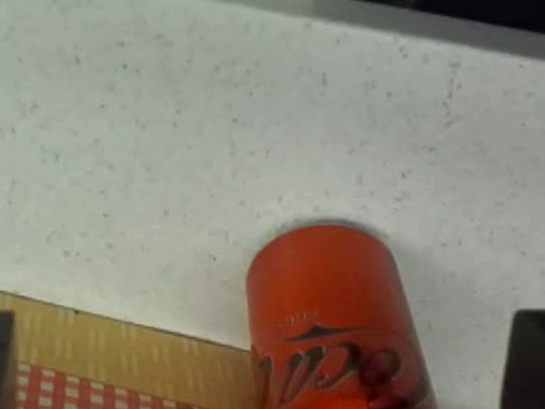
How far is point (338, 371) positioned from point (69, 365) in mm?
121

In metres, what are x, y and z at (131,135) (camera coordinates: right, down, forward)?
(-0.058, -0.029, 0.375)

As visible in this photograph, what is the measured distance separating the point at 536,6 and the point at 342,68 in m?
0.11

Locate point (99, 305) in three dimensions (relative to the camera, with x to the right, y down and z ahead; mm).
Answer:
(-82, 48, 428)

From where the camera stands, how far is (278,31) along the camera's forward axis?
35.4 cm

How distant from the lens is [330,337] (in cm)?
34.3

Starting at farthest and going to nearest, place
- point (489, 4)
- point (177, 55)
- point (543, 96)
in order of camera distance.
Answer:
point (489, 4) → point (543, 96) → point (177, 55)

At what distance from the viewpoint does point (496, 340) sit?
0.46 meters

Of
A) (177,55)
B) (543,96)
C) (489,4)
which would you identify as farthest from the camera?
(489,4)

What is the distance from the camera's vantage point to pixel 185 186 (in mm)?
392

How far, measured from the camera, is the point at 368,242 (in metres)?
0.40

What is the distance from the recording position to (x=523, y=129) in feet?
1.27

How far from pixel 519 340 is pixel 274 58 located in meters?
0.21

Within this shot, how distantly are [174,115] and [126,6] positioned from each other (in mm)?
51

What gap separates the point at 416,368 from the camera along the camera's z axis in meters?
0.34

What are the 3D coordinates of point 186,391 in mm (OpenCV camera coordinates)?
(-38, 82, 398)

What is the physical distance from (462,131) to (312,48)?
7.2 centimetres

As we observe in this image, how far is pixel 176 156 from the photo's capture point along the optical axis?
0.38 m

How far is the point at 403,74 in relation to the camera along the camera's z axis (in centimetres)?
37.0

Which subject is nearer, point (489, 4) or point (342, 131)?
point (342, 131)

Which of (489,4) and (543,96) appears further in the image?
(489,4)

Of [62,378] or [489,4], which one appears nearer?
[62,378]

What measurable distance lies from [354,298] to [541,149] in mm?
100
